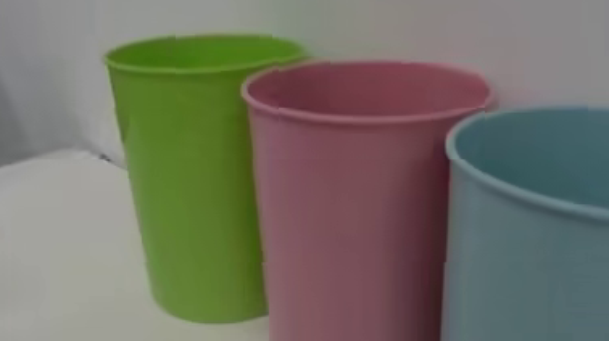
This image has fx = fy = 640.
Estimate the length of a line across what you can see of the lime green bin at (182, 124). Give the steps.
Actual size ~ 26.7 cm
Edge pixels: (205, 36), (205, 320)
Size in pixels = 320 - 36 = 284 px
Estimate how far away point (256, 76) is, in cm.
43.6
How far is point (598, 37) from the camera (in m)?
0.384
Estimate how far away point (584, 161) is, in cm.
37.2
